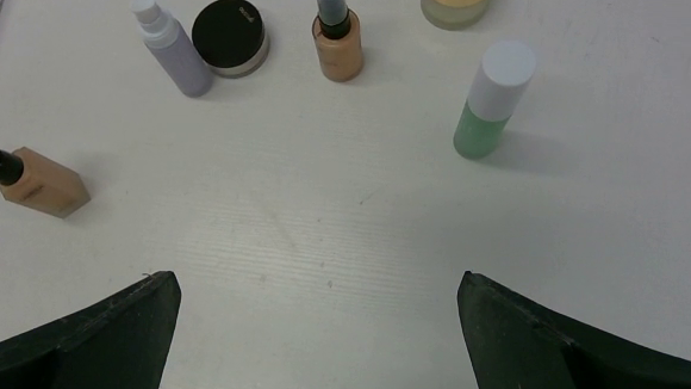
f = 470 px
Q1. Suppose the picture is drawn on a screen starting at its bottom row. Which shows up first, the tan bottle near (337, 32) or the green-white bottle near (492, 99)?
A1. The green-white bottle.

Q2. Would a robot that believes the grey bottle near (170, 45) is further left than the tan bottle near (337, 32) in this view be mistaken?
A2. No.

Q3. To push the tan bottle near (337, 32) toward the grey bottle near (170, 45), which side of the tan bottle near (337, 32) does my hand go on, left or right, from the camera's view?
A3. Right.

Q4. After a quarter turn clockwise of the image, which of the green-white bottle near (492, 99) or the tan bottle near (337, 32) lies closer to the right edge?
A4. The tan bottle.

